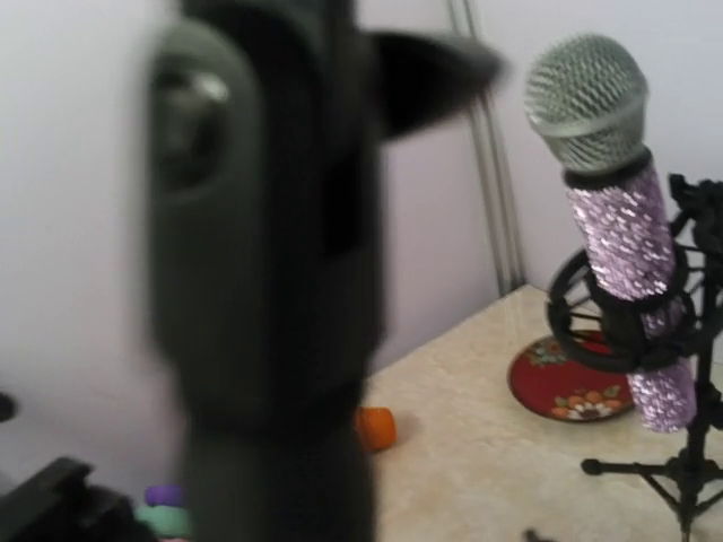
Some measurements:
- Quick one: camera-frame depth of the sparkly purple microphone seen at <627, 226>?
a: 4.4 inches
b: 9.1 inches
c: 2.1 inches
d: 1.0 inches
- b: 9.1 inches
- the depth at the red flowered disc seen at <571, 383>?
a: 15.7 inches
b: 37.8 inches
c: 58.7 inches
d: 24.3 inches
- d: 24.3 inches
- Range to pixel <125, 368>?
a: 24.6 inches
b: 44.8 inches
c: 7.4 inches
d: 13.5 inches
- a: 24.6 inches
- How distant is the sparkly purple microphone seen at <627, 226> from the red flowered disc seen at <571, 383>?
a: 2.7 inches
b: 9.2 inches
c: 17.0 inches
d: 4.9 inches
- c: 17.0 inches
